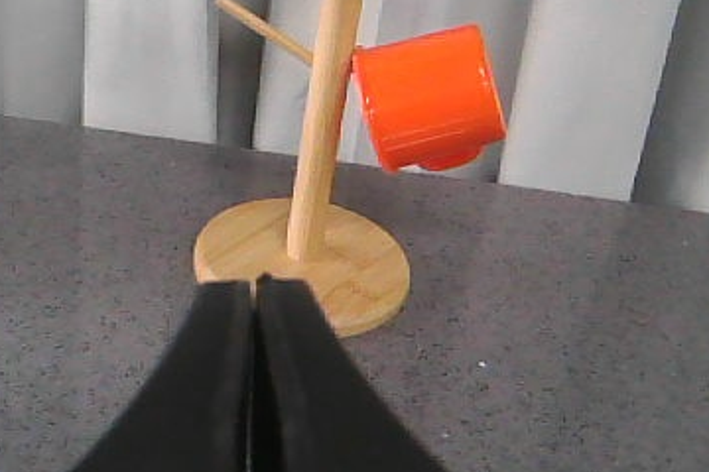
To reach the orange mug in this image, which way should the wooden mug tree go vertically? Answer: Up.
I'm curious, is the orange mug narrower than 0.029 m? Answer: No.
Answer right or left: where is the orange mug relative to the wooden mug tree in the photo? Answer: Right.
